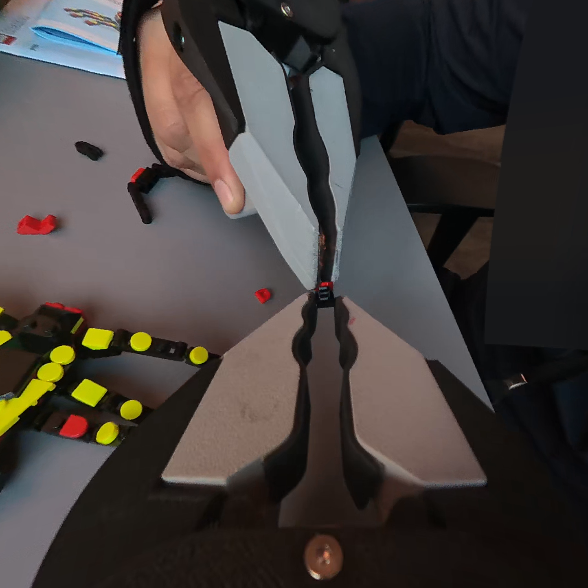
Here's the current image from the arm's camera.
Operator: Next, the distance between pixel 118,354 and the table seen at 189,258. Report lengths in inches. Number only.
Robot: 3.0
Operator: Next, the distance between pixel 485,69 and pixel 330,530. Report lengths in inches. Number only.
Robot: 14.8
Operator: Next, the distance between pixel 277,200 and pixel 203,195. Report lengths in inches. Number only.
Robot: 4.9
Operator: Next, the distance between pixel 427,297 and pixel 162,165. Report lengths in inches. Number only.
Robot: 8.0
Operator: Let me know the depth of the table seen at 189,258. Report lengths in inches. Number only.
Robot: 8.3
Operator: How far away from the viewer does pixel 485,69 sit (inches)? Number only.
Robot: 11.6
